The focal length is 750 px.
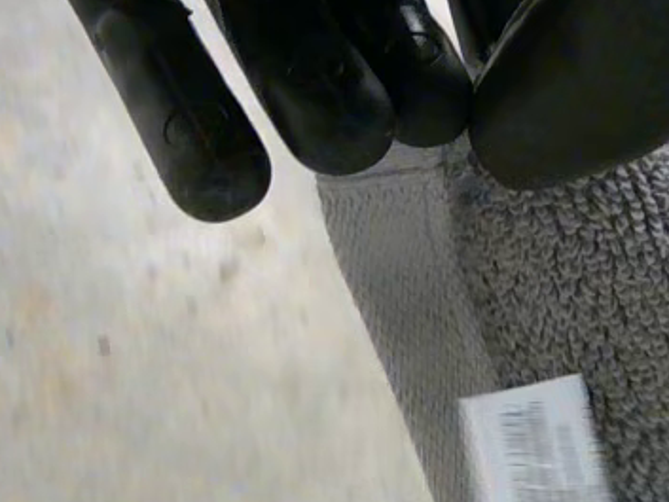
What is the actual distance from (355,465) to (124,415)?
0.509 feet

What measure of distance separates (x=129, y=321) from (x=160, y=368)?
0.132 ft

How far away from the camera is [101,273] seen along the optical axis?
0.56 metres

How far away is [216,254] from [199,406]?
111 mm

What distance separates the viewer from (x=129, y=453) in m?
0.51

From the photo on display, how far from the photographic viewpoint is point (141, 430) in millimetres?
511

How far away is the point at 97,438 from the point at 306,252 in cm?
18.8

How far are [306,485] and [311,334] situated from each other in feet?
0.34

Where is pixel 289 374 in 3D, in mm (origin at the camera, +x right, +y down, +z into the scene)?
(-30, 85, 531)

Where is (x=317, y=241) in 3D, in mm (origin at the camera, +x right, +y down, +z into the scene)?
(-12, -8, 579)

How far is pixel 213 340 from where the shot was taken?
0.54 metres

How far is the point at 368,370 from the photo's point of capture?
538 mm

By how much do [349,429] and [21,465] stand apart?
0.672 ft

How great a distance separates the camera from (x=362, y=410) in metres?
0.52

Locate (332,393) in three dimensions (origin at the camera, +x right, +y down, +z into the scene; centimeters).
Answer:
(0.0, 9.8, 52.7)

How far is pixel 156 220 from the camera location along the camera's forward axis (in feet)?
1.90

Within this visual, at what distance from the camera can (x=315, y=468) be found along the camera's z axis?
1.657 ft

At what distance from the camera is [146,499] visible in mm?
494
